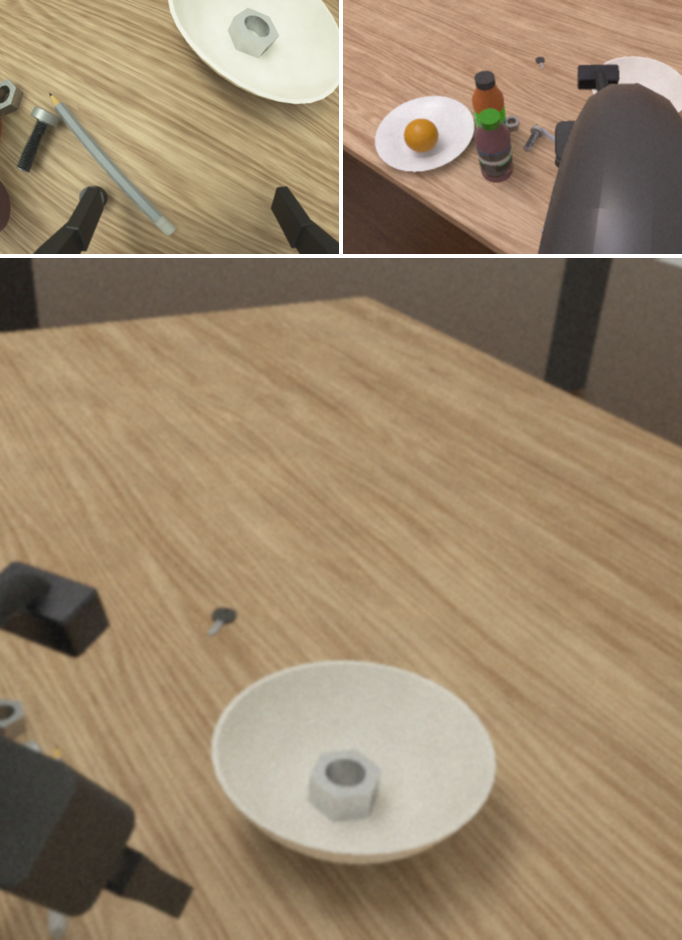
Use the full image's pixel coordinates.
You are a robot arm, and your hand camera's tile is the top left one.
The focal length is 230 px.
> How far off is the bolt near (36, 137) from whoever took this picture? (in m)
0.145
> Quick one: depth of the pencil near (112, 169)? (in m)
0.151
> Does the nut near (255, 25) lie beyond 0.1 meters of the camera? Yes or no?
Yes.
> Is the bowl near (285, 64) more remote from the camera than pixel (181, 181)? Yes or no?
Yes.
